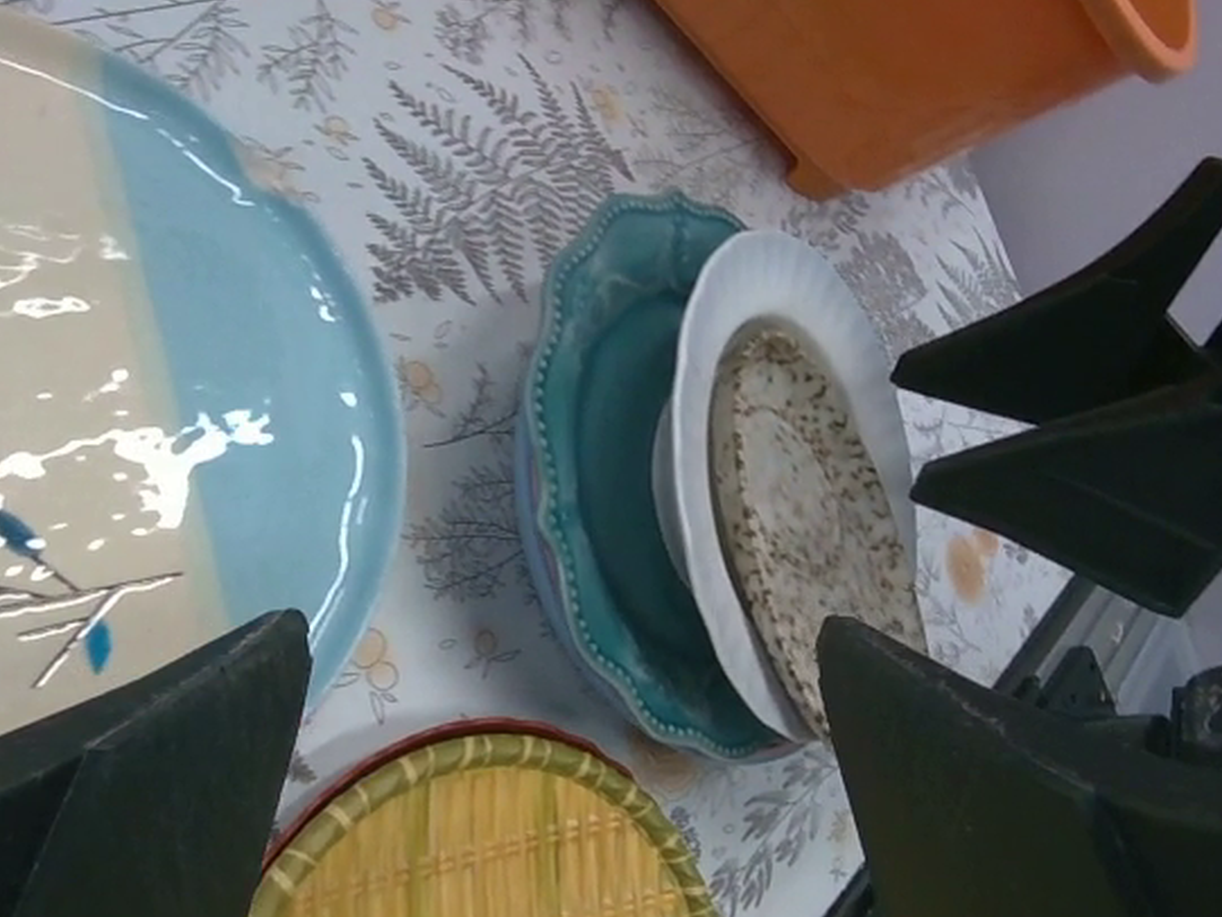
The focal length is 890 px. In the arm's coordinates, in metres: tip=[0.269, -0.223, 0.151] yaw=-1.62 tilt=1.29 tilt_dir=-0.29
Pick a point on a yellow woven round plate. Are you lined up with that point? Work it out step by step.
Yellow woven round plate: pixel (493, 900)
Where the gripper would land if it went straight down: (287, 699)
Error right in the image ≈ 0.073 m
Error up in the image ≈ -0.052 m
Image right, in the arm's axes = (cos(yaw), sin(yaw)) = (cos(-1.62), sin(-1.62)) = (-0.049, -0.999)
Image up, in the arm's axes = (-sin(yaw), cos(yaw)) = (0.999, -0.049)
Move = error right × image right + error up × image up = 0.073 × (-0.049, -0.999) + (-0.052) × (0.999, -0.049) = (-0.056, -0.070) m
New position = tip + move = (0.269, -0.223) + (-0.056, -0.070) = (0.213, -0.293) m
Length of the move = √((-0.056)² + (-0.070)²) = 0.090 m
Lined up (within 0.02 m)? 0.090 ≥ 0.02, so no
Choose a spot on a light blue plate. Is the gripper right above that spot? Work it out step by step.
Light blue plate: pixel (599, 376)
Where the gripper would land if it went straight down: (287, 699)
Error right in the image ≈ 0.083 m
Error up in the image ≈ 0.111 m
Image right, in the arm's axes = (cos(yaw), sin(yaw)) = (cos(-1.62), sin(-1.62)) = (-0.049, -0.999)
Image up, in the arm's axes = (-sin(yaw), cos(yaw)) = (0.999, -0.049)
Move = error right × image right + error up × image up = 0.083 × (-0.049, -0.999) + 0.111 × (0.999, -0.049) = (0.107, -0.088) m
New position = tip + move = (0.269, -0.223) + (0.107, -0.088) = (0.376, -0.311) m
Length of the move = √(0.107² + (-0.088)²) = 0.139 m
Lined up (within 0.02 m)? 0.139 ≥ 0.02, so no
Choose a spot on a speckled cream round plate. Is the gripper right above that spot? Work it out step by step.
Speckled cream round plate: pixel (805, 516)
Where the gripper would land if it went straight down: (287, 699)
Error right in the image ≈ 0.176 m
Error up in the image ≈ 0.080 m
Image right, in the arm's axes = (cos(yaw), sin(yaw)) = (cos(-1.62), sin(-1.62)) = (-0.049, -0.999)
Image up, in the arm's axes = (-sin(yaw), cos(yaw)) = (0.999, -0.049)
Move = error right × image right + error up × image up = 0.176 × (-0.049, -0.999) + 0.080 × (0.999, -0.049) = (0.071, -0.180) m
New position = tip + move = (0.269, -0.223) + (0.071, -0.180) = (0.340, -0.403) m
Length of the move = √(0.071² + (-0.180)²) = 0.193 m
Lined up (within 0.02 m)? 0.193 ≥ 0.02, so no
